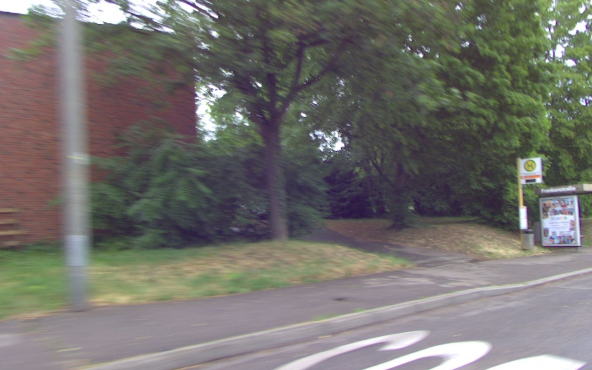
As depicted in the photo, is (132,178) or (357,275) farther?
(132,178)

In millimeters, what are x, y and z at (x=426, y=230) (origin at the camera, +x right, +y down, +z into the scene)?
(5299, 1798, 18826)

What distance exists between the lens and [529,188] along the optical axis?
19.6m

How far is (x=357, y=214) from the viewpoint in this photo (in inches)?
1138

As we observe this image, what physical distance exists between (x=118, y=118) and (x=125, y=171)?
7.39 feet

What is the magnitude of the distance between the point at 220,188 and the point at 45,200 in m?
4.87

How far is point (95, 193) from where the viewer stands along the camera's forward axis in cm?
1202

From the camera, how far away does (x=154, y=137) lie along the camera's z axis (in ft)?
45.0

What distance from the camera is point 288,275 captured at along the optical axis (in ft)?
32.0

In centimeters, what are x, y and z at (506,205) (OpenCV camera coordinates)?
(904, 87, 2002)

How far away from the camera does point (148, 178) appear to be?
12412 millimetres

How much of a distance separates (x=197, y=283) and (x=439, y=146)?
15741mm

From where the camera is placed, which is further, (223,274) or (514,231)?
(514,231)

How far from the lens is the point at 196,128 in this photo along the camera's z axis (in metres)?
16.2

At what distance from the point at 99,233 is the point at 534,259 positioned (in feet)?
43.1

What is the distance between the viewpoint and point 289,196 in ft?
46.6

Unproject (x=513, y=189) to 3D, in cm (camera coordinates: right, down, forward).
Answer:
(889, 20, 1912)

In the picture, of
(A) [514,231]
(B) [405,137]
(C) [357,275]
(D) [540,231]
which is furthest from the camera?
(A) [514,231]

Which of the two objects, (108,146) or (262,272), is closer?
(262,272)

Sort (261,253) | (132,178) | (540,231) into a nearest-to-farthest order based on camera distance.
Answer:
1. (261,253)
2. (132,178)
3. (540,231)

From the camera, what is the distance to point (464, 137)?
22.3 meters

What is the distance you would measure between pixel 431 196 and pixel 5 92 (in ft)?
84.1

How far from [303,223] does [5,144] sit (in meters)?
8.75
